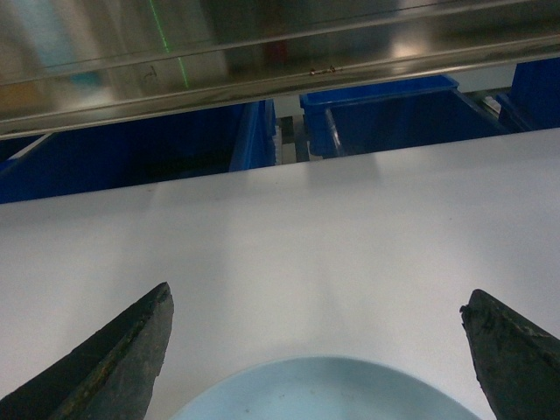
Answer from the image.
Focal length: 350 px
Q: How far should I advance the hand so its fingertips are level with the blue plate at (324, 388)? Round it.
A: 1 in
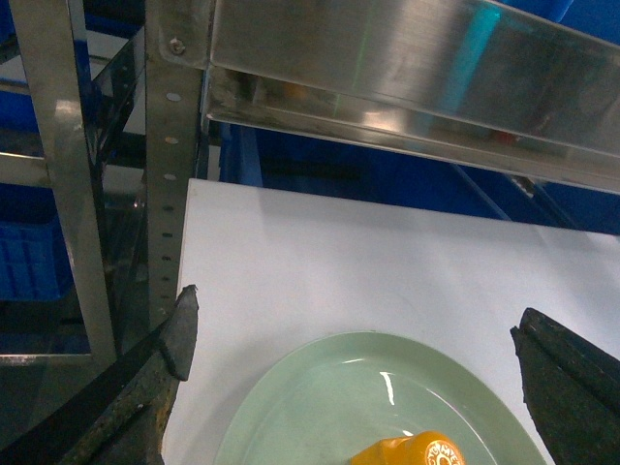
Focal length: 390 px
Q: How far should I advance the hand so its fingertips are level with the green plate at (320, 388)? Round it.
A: 3 in
